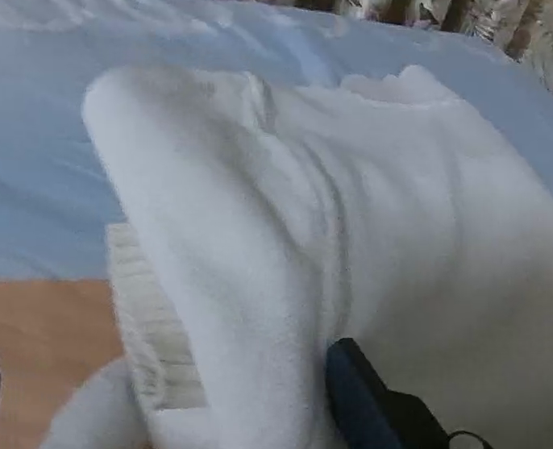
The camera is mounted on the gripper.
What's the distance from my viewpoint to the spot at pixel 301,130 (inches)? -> 7.4
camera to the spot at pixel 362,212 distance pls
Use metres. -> 0.158
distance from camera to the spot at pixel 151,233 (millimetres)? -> 132
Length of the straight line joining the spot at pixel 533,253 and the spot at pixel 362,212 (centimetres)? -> 8.3
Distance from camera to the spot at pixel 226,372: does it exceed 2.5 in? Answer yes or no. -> yes
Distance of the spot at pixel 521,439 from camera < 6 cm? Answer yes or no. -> no
